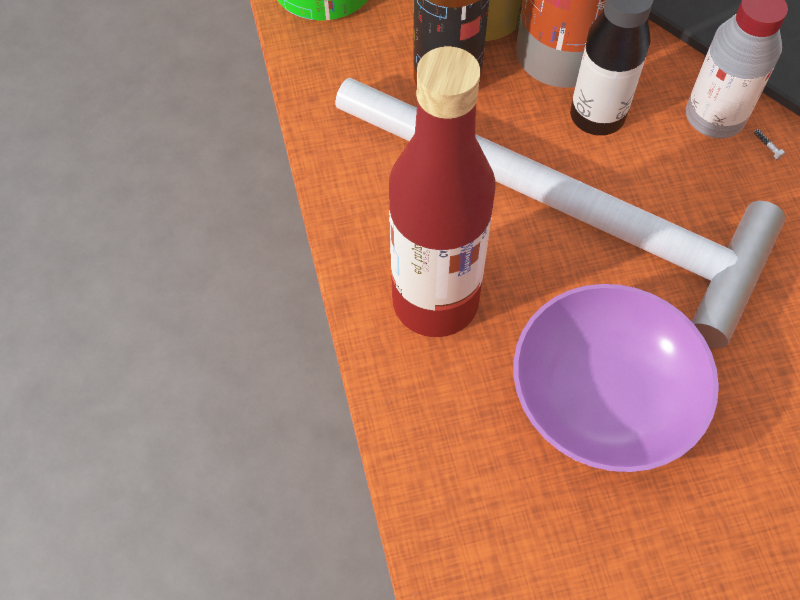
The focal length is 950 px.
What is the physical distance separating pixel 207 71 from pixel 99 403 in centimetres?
64.2

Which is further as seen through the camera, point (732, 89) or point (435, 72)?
point (732, 89)

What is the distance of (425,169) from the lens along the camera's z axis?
497 mm

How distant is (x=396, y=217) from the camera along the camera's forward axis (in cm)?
53.7

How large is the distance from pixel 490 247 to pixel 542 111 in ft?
0.425

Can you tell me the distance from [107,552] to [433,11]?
0.946m

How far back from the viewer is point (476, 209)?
1.701 ft

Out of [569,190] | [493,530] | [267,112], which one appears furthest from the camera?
[267,112]

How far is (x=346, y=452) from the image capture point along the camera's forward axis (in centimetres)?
136.8

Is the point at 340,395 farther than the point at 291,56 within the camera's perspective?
Yes

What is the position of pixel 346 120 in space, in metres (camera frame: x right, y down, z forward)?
(-0.041, -0.137, 0.728)

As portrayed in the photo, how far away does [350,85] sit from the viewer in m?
0.711

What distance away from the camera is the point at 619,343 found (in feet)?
2.077

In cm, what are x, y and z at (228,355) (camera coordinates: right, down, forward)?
(-26.0, 8.4, 144.0)

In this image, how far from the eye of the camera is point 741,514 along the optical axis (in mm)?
584

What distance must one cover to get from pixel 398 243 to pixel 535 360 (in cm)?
12.9

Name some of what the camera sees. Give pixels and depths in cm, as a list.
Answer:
- bolt [770,145]: 70.7 cm

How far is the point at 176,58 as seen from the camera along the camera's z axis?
171.4 centimetres
